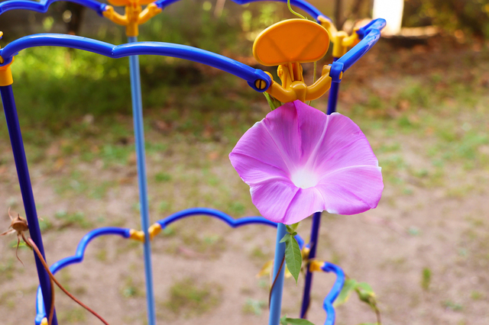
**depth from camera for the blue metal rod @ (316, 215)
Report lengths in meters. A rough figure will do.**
0.54m

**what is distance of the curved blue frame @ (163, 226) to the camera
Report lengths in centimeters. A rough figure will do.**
65cm

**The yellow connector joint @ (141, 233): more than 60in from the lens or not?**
no

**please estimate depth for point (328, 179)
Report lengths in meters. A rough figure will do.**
0.38m

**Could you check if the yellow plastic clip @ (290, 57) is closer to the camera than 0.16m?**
no

